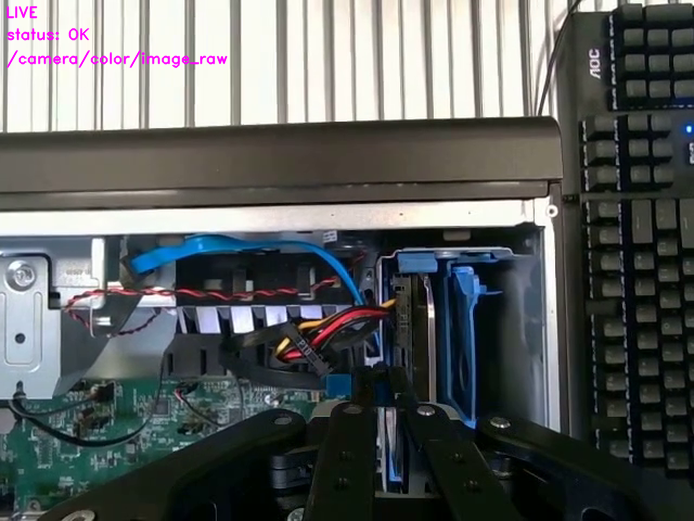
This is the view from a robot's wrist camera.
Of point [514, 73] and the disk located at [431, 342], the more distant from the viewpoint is point [514, 73].
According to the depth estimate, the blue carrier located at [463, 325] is 8.6 inches from the camera.
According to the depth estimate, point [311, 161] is 7.0 inches from the camera.
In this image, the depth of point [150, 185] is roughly 7.2 inches.
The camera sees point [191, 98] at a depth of 14.5 inches.
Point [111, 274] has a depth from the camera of 7.8 inches.
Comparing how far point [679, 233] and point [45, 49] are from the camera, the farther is point [45, 49].
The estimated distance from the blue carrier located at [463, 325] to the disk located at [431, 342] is 1.2 inches.
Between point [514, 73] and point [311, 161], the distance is 10.6 inches.
